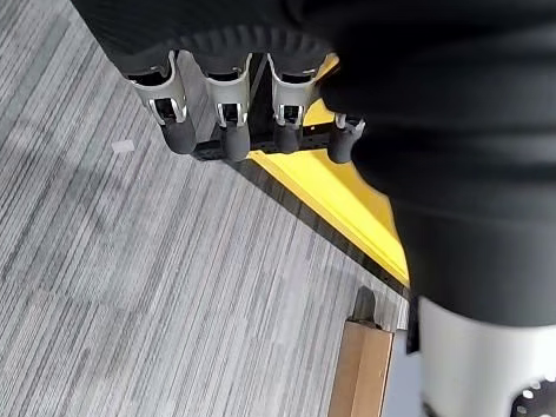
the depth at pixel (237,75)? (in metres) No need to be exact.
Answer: 0.13 m
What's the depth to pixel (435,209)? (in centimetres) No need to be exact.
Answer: 6 cm
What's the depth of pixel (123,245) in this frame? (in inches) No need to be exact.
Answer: 22 in
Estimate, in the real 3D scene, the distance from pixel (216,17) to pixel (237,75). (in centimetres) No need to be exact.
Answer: 6 cm
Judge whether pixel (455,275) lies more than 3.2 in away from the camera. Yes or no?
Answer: No
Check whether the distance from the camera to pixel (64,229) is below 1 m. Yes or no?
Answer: Yes
